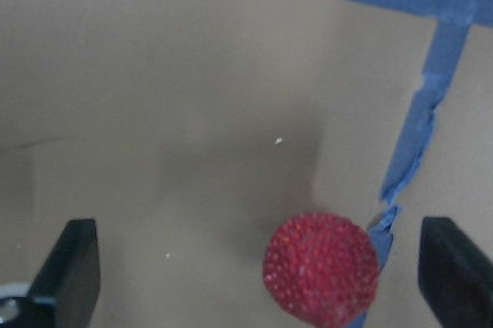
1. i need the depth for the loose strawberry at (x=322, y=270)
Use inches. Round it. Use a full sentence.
The image puts the loose strawberry at (x=322, y=270) at a depth of 6 inches.
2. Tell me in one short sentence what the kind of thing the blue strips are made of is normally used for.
It is tape, normally used for sticking things down or marking off areas.
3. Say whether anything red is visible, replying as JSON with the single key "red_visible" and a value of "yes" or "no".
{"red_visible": "yes"}
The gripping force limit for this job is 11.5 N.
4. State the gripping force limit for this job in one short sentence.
The gripping force limit is 11.5 N.
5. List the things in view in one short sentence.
There is a bumpy red round object, blue tape on a greyish surface, and dark gripper fingers at the edges.
